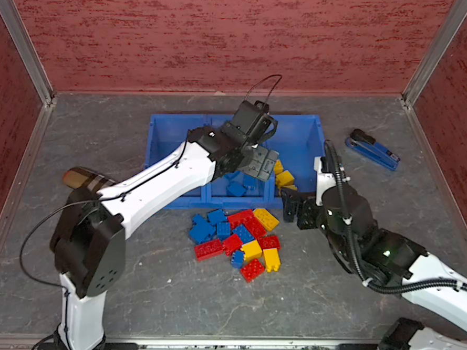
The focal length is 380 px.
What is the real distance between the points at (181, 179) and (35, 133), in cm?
83.3
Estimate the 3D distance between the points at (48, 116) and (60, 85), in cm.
11.4
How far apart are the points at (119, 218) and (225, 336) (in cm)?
47.3
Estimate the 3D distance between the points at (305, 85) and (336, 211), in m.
0.717
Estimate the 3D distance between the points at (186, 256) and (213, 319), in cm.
15.3
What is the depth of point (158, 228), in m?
0.951
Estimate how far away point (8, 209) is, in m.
1.041
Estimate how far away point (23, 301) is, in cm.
83.7
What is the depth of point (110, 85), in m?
1.256
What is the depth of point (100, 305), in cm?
59.8
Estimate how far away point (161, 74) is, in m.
1.215
